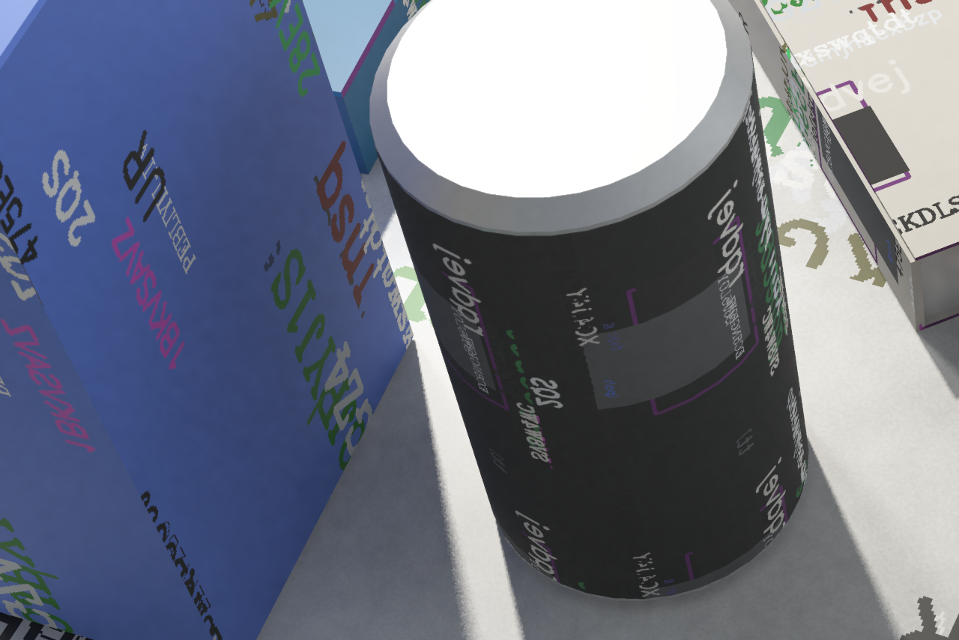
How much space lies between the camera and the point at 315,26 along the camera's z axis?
58.2cm

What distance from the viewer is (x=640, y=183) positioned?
1.349 ft

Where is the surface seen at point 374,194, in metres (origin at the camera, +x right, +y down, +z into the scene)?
(-0.024, -0.029, 0.585)

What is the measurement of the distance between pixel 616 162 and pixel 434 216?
32 mm

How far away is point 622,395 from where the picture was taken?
447 millimetres

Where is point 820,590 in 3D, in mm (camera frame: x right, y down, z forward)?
(67, 53, 499)

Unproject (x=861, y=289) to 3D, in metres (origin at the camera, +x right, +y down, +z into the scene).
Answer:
(0.081, -0.006, 0.542)

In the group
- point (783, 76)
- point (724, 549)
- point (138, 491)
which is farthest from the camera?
point (783, 76)

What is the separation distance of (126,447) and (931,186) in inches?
7.09

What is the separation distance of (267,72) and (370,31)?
111mm

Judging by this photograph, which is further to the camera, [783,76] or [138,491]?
[783,76]

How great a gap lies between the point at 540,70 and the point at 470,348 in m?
0.053

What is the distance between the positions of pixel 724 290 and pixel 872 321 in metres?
0.106

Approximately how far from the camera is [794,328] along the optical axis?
539 millimetres

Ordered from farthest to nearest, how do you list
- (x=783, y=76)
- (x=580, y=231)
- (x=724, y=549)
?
(x=783, y=76), (x=724, y=549), (x=580, y=231)

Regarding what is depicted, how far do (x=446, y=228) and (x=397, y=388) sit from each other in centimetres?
13.1

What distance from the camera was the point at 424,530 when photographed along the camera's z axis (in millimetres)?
525

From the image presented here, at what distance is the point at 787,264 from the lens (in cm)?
55.0

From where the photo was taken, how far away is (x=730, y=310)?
444 mm

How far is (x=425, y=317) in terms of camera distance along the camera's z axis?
56.0 centimetres

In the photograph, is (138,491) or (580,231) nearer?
(580,231)

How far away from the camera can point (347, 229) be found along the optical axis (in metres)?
0.514

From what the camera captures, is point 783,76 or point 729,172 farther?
point 783,76
